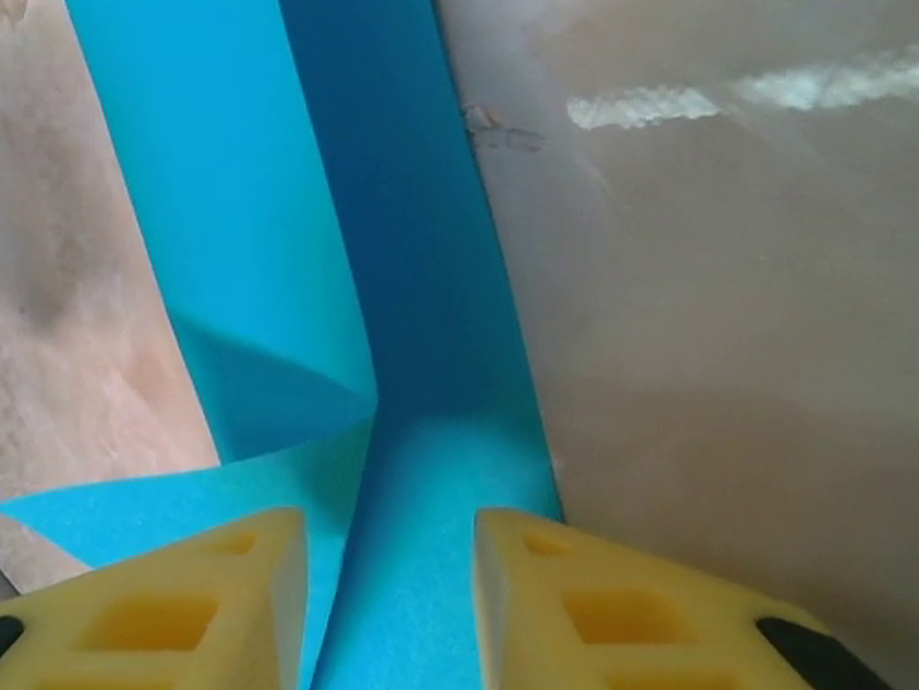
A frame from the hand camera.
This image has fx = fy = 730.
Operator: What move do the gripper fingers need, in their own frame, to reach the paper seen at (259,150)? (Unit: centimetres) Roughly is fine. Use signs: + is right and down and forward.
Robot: (-2, -4, +5)
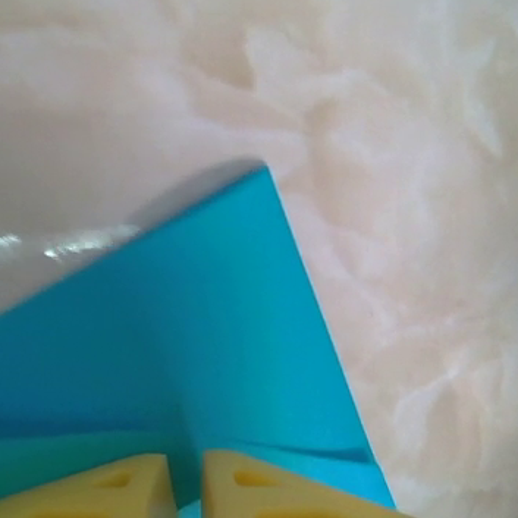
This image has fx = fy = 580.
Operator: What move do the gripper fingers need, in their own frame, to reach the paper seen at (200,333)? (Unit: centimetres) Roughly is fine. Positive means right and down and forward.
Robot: (+0, -2, +1)
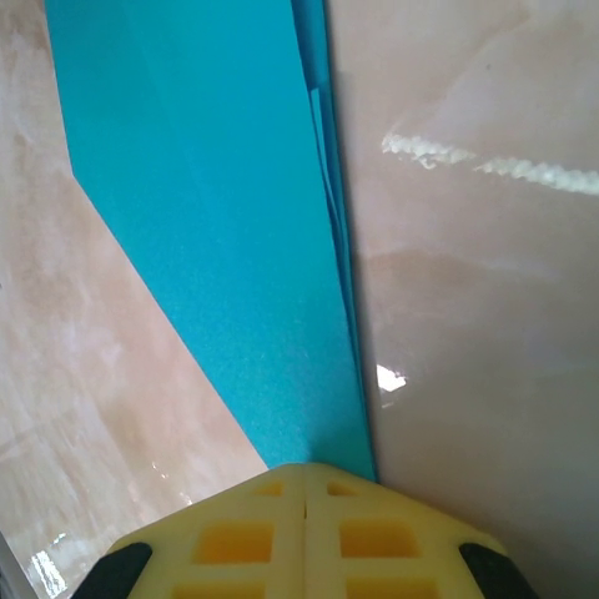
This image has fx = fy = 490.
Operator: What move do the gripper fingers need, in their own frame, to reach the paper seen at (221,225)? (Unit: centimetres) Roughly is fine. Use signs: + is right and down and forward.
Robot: (-2, -5, +2)
